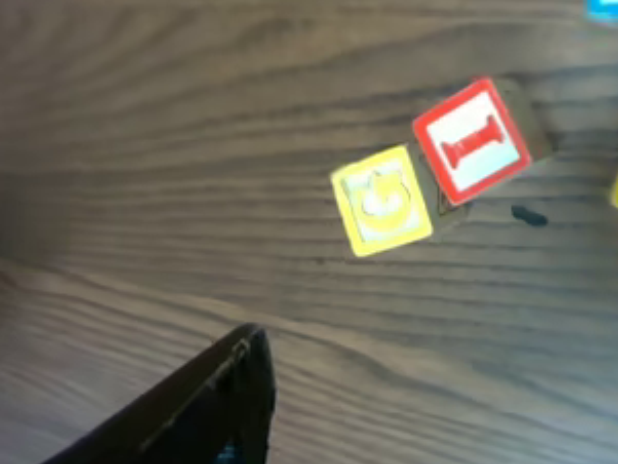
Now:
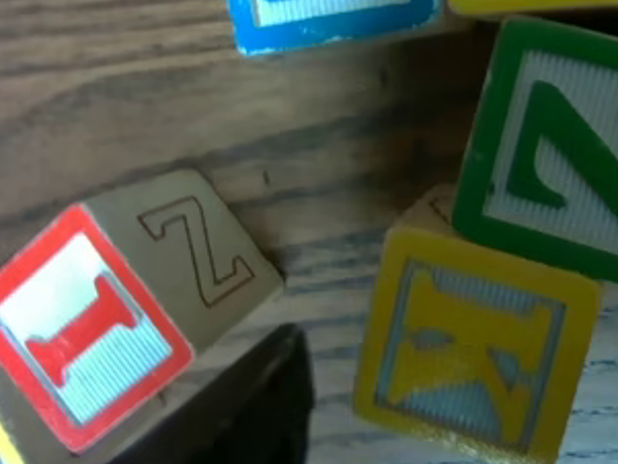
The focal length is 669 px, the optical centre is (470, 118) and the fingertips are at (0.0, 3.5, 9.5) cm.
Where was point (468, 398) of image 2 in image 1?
out of view
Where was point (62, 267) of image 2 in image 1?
[469, 108]
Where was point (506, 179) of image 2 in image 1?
out of view
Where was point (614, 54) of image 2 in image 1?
out of view
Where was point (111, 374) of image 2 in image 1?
[483, 166]
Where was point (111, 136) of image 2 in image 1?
[470, 55]
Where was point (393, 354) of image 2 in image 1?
out of view
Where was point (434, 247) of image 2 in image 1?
out of view
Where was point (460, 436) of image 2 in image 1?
out of view
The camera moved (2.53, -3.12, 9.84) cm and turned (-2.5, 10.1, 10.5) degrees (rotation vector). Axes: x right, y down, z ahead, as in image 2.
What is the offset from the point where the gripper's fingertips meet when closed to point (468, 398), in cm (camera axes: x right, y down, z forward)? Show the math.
In image 1: out of view, so can't triangulate
Depth ≈ 9.1 cm
Right of the camera = (x - centre x) * depth / focal length = (468 - 470) * 9.1 / 669 = 0.0 cm
Down from the camera = (y - centre y) * depth / focal length = (398 - 118) * 9.1 / 669 = 3.8 cm
Offset = (right, down, depth) - fingertips = (0.0, 3.8, 9.1) - (0.0, 3.5, 9.5) = (0.0, 0.3, -0.4) cm
Between the fingers? yes
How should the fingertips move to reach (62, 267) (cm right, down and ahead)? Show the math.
In image 1: (469, 108)
Lens distortion: small
Corrected for the turn = (469, 108) rotated by (2.5, -10.1, -10.5) degrees = (346, 90)
Parallax in x = 346 - 62 = 284 px
Pixels from centre = 346 - 470 = -124 px
Depth = (focal length * move right - pixels from centre * move ahead) / parallax = (669 * 2.53 - (-124) * 9.84) / 284 = (1692.57 - (-1220.16)) / 284 = 2912.73 / 284 = 10.3 cm
Right of the camera = (x - centre x) * depth / focal length = (62 - 470) * 10.3 / 669 = -6.3 cm
Down from the camera = (y - centre y) * depth / focal length = (267 - 118) * 10.3 / 669 = 2.3 cm
Offset = (right, down, depth) - fingertips = (-6.3, 2.3, 10.3) - (0.0, 3.5, 9.5) = (-6.3, -1.2, 0.8) cm
Between the fingers? no
